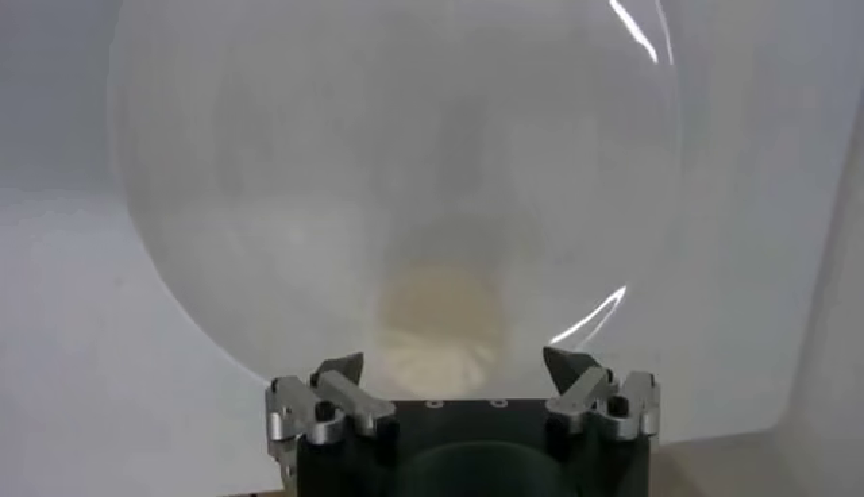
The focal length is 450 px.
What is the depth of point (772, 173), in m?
0.331
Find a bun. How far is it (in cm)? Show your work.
Position in the image: (442, 328)
Opposite edges: (382, 330), (504, 330)
Size in the image = 504 - 382 = 122 px
True size ≈ 8.3 cm
Depth = focal length * true size / size in the image = 450 * 8.3 / 122 = 30.6 cm
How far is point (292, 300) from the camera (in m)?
0.265
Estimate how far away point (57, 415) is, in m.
0.246
